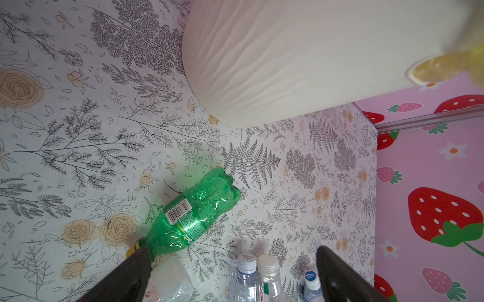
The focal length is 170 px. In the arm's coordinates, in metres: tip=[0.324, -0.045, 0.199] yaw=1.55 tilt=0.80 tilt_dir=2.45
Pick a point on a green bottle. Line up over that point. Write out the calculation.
Green bottle: at (190, 213)
Where the gripper would land: (172, 215)
Error right in the picture ≈ 0.020 m
Error up in the picture ≈ 0.002 m
Picture right, in the arm's axes = (cos(yaw), sin(yaw)) = (cos(1.55), sin(1.55)) = (0.021, 1.000)
Picture up, in the arm's axes = (-sin(yaw), cos(yaw)) = (-1.000, 0.021)
Move = error right · picture right + error up · picture up = 0.020 · (0.021, 1.000) + 0.002 · (-1.000, 0.021) = (-0.002, 0.020) m
New position = tip + move = (0.324, -0.045) + (-0.002, 0.020) = (0.322, -0.025) m
Length of the move = √((-0.002)² + 0.020²) = 0.02010 m
Lined up before the move (within 0.02 m)? 0.02010 ≥ 0.02, so no
